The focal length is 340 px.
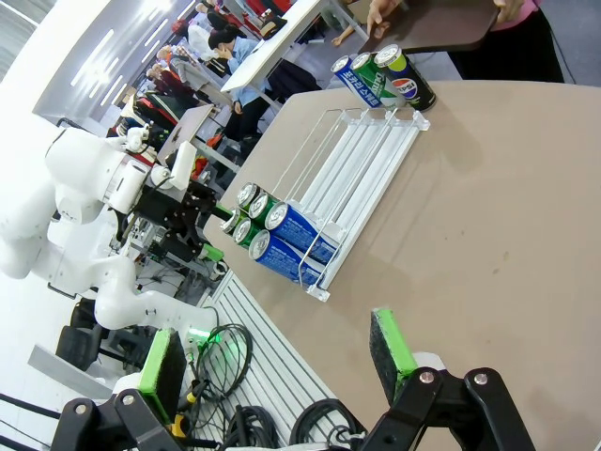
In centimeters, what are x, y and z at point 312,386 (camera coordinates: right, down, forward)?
(3.8, 34.5, 73.5)

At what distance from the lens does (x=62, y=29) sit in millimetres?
3079

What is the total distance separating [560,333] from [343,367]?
31.8 centimetres

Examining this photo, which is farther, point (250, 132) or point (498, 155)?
point (250, 132)

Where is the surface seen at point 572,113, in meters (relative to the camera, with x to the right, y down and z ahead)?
(0.401, -0.178, 0.354)

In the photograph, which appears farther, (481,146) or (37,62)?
(37,62)

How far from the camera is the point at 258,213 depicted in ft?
1.79

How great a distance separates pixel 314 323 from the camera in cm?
59.5

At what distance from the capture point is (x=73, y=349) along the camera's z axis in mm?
3188

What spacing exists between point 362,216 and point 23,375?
12.587 ft

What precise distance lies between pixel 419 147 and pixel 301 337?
15.85 inches

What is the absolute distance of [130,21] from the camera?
3.60 meters

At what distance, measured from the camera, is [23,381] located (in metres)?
2.50

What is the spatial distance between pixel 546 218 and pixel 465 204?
0.13 meters

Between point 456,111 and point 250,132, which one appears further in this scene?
point 250,132

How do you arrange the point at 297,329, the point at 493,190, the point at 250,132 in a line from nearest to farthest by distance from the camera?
the point at 493,190
the point at 297,329
the point at 250,132

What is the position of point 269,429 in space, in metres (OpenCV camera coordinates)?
(-0.062, 0.468, 0.738)

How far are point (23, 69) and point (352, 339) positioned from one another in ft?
15.97

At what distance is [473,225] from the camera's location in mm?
433

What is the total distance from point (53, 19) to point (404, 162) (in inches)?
190.74

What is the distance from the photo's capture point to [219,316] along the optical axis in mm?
1206

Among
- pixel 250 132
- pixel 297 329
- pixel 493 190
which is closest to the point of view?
pixel 493 190

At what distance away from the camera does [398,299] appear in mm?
481
